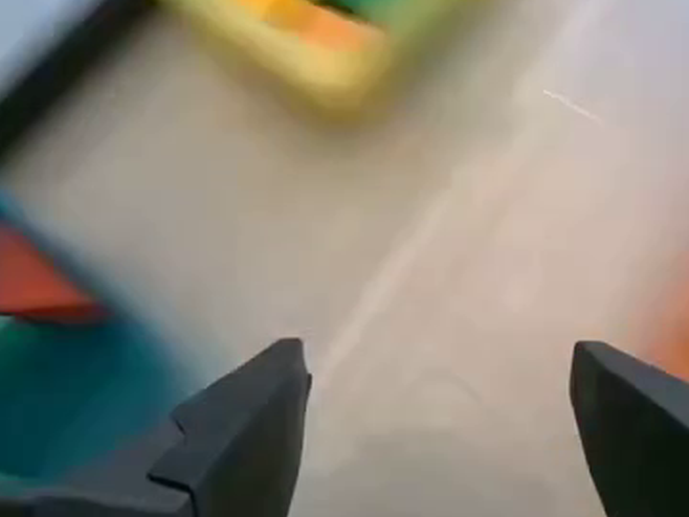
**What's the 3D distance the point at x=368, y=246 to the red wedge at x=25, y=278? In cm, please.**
12.8 cm

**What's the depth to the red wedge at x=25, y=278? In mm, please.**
227 mm

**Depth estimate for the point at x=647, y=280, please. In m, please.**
0.240 m

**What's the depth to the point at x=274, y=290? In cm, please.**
25.2 cm

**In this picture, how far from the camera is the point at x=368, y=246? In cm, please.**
25.4 cm

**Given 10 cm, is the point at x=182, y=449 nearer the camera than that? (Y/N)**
Y

